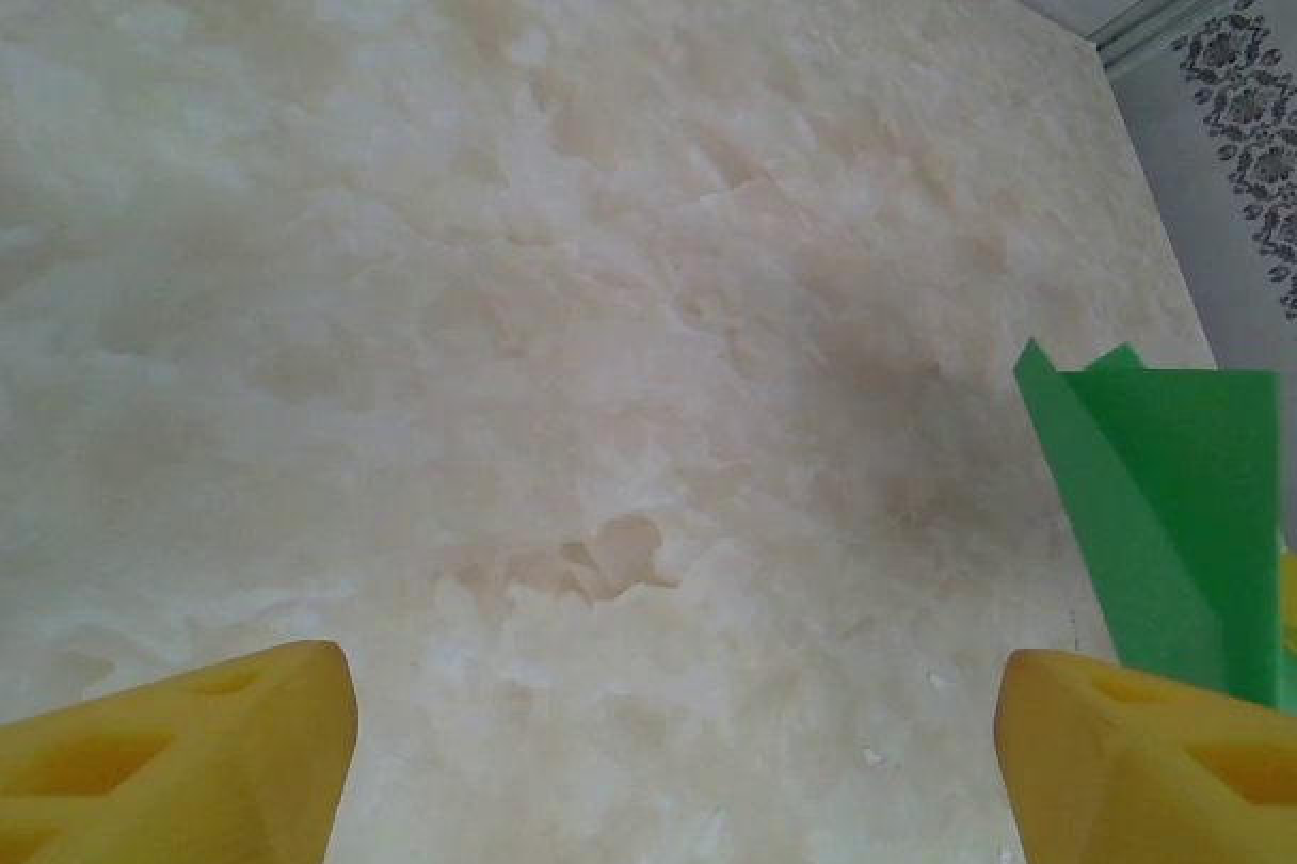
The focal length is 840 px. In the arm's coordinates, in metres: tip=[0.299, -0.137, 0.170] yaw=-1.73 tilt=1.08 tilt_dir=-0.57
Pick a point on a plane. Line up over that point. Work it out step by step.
Plane: pixel (1163, 504)
Going straight down, the gripper lands at: (293, 756)
Error right in the picture ≈ 0.191 m
Error up in the picture ≈ 0.068 m
Picture right, in the arm's axes = (cos(yaw), sin(yaw)) = (cos(-1.73), sin(-1.73)) = (-0.159, -0.987)
Picture up, in the arm's axes = (-sin(yaw), cos(yaw)) = (0.987, -0.159)
Move = error right × picture right + error up × picture up = 0.191 × (-0.159, -0.987) + 0.068 × (0.987, -0.159) = (0.037, -0.199) m
Target = tip + move = (0.299, -0.137) + (0.037, -0.199) = (0.336, -0.336) m
Length of the move = √(0.037² + (-0.199)²) = 0.202 m
Already lined up (within 0.02 m)? 0.202 ≥ 0.02, so no
